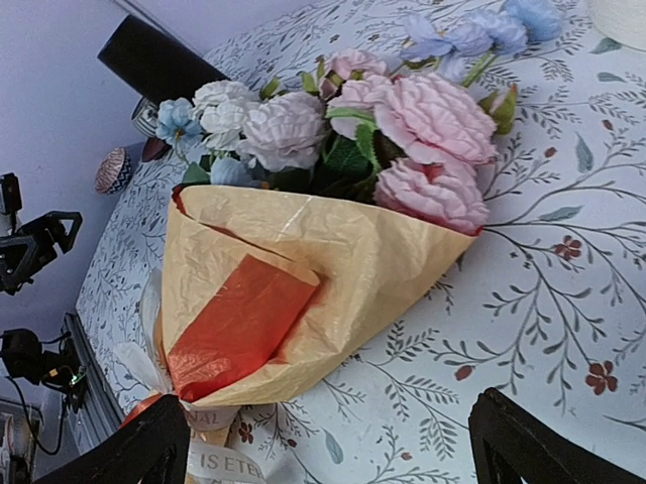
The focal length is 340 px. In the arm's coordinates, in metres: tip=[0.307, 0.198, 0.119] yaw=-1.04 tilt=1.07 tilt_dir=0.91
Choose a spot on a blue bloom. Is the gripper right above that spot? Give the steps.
Blue bloom: pixel (539, 15)
Where the gripper would land: (438, 408)
Error right in the image ≈ 0.154 m
Error up in the image ≈ 0.238 m
Image right, in the arm's axes = (cos(yaw), sin(yaw)) = (cos(-1.04), sin(-1.04)) = (0.506, -0.862)
Image up, in the arm's axes = (-sin(yaw), cos(yaw)) = (0.862, 0.506)
Move = error right * image right + error up * image up = 0.154 * (0.506, -0.862) + 0.238 * (0.862, 0.506) = (0.283, -0.012) m
Goal = tip + move = (0.307, 0.198) + (0.283, -0.012) = (0.590, 0.186) m
Distance to move = sqrt(0.283^2 + (-0.012)^2) = 0.283 m
Lined up (within 0.02 m)? 0.283 >= 0.02, so no
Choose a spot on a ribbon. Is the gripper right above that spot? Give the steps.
Ribbon: pixel (214, 464)
Where the gripper would land: (438, 408)
Error right in the image ≈ -0.124 m
Error up in the image ≈ -0.035 m
Image right, in the arm's axes = (cos(yaw), sin(yaw)) = (cos(-1.04), sin(-1.04)) = (0.506, -0.862)
Image up, in the arm's axes = (-sin(yaw), cos(yaw)) = (0.862, 0.506)
Move = error right * image right + error up * image up = -0.124 * (0.506, -0.862) + (-0.035) * (0.862, 0.506) = (-0.093, 0.089) m
Goal = tip + move = (0.307, 0.198) + (-0.093, 0.089) = (0.214, 0.287) m
Distance to move = sqrt((-0.093)^2 + 0.089^2) = 0.129 m
Lined up (within 0.02 m)? 0.129 >= 0.02, so no
